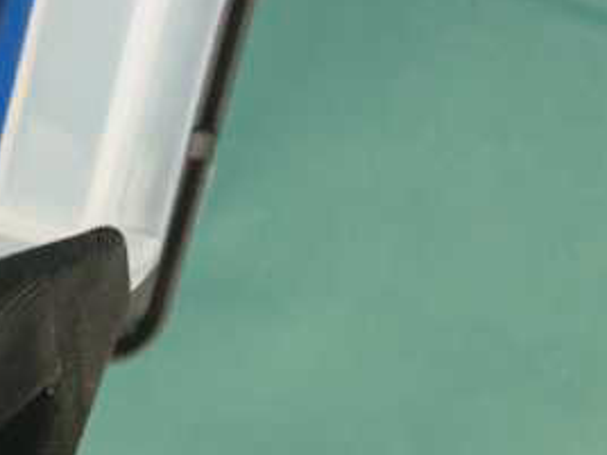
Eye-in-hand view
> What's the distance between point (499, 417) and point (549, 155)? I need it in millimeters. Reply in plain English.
The real-world distance between point (499, 417) and point (549, 155) is approximately 75 millimeters.
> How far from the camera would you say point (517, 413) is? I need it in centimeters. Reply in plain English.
Measured from the camera, point (517, 413) is 40.3 centimeters away.
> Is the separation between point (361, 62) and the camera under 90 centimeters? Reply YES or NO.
YES.
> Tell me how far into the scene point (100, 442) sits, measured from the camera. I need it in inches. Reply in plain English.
In this image, the depth of point (100, 442) is roughly 16.6 inches.
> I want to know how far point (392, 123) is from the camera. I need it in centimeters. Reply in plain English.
The z-distance from the camera to point (392, 123) is 38.9 centimeters.
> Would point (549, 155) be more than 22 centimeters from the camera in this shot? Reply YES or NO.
YES.
